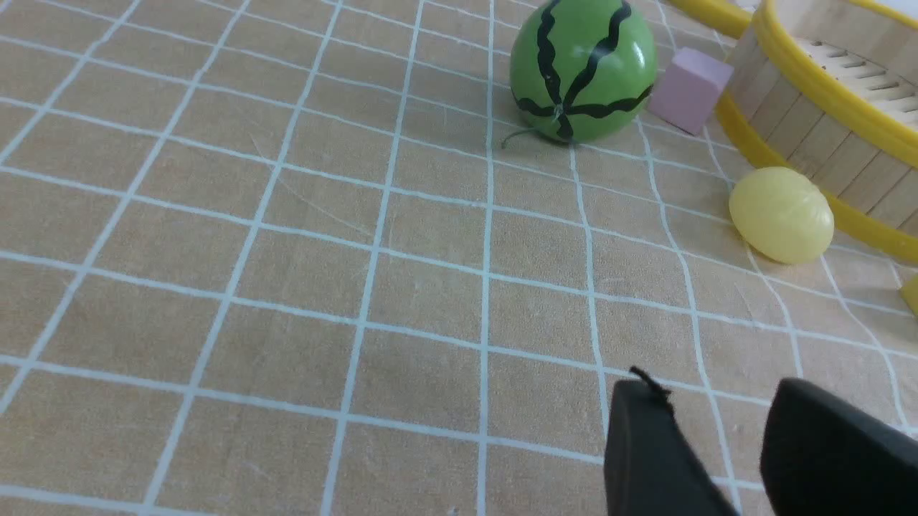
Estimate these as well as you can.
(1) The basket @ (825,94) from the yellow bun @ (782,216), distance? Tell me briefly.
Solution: Roughly 8.8 centimetres.
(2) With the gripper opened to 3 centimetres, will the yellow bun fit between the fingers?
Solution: no
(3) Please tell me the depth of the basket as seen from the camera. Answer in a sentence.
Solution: It's about 36.0 centimetres away.
